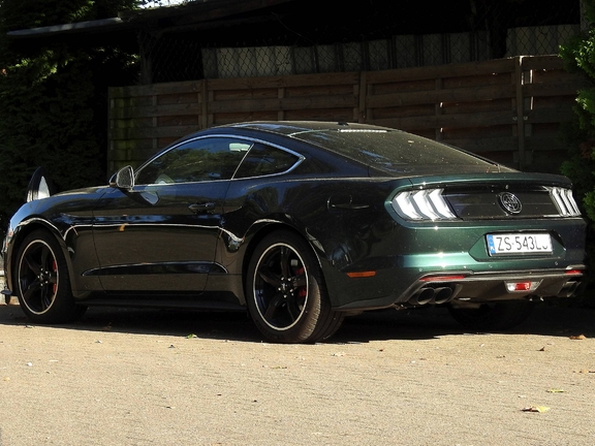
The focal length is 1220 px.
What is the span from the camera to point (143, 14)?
50.5ft

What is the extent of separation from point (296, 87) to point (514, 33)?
8.48 ft

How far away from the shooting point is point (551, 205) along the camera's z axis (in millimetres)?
8142

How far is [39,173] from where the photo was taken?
423 inches

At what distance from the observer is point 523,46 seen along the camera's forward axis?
13.8 m

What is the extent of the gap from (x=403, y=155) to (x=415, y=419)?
10.4 ft

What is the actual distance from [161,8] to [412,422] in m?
10.6

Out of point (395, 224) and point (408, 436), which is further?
point (395, 224)

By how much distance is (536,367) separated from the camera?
7.06 m

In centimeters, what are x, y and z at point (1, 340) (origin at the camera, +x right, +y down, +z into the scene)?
(-211, 84, 872)

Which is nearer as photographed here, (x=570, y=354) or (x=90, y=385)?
(x=90, y=385)

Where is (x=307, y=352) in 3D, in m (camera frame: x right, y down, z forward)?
(0.06, 0.82, 7.68)

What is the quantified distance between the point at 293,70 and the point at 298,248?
782 cm

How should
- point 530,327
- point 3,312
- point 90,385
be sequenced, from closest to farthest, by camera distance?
point 90,385 < point 530,327 < point 3,312

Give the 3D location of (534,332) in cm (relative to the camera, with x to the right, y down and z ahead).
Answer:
(174, 81, 893)

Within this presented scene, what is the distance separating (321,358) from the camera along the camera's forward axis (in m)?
7.41

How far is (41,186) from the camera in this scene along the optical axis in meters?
10.6

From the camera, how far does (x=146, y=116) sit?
51.7 ft

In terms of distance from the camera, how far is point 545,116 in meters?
11.4

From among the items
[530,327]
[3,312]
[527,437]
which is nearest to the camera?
[527,437]

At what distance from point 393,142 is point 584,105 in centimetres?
143

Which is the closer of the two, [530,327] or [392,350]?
[392,350]

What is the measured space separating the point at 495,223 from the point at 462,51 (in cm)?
733
